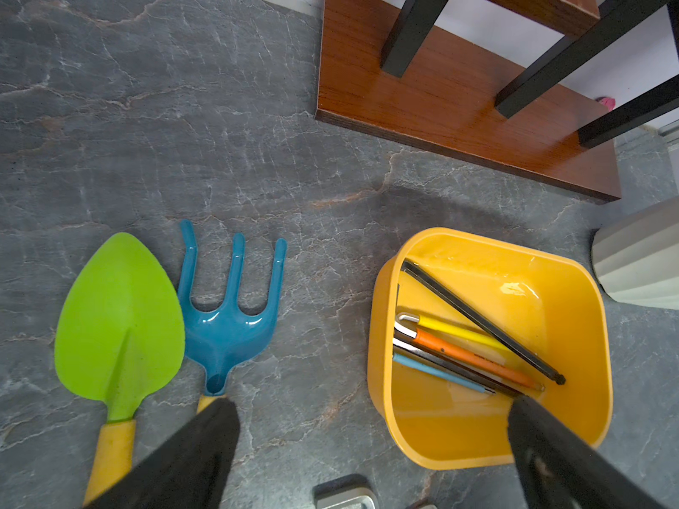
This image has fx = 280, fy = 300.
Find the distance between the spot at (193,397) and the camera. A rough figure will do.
about 22 cm
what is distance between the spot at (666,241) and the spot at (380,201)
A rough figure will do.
about 32 cm
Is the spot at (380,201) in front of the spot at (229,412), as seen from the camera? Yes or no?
no
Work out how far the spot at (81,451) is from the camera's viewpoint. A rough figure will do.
about 20 cm
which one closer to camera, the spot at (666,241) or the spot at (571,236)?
the spot at (666,241)
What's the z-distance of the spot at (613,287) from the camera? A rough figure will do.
about 34 cm
